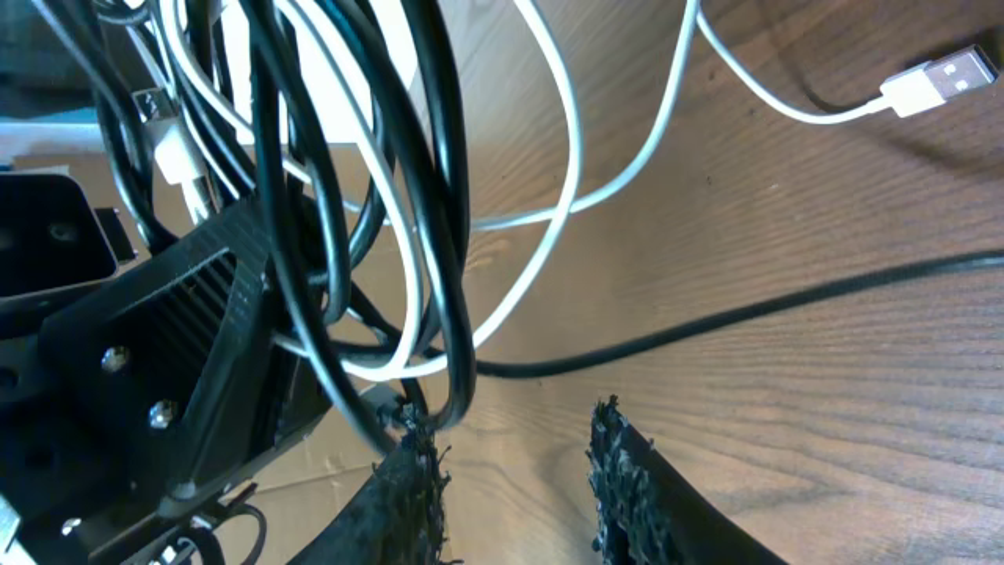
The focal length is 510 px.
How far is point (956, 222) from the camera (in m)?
0.157
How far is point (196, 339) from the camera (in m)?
0.139
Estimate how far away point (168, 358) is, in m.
0.140
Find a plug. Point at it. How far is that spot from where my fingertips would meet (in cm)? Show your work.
Where the fingertips would meet: pixel (496, 467), depth ≈ 9.5 cm
Plug: pixel (946, 77), depth ≈ 15.3 cm
Forward = object depth − fingertip depth = 15.3 − 9.5 = 5.8 cm
Right of the fingertips ≈ 13.6 cm
Down from the fingertips ≈ -9.6 cm
Total distance = √(forward² + right² + down²) = √(5.8² + 13.6² + (-9.6)²) = 17.6 cm
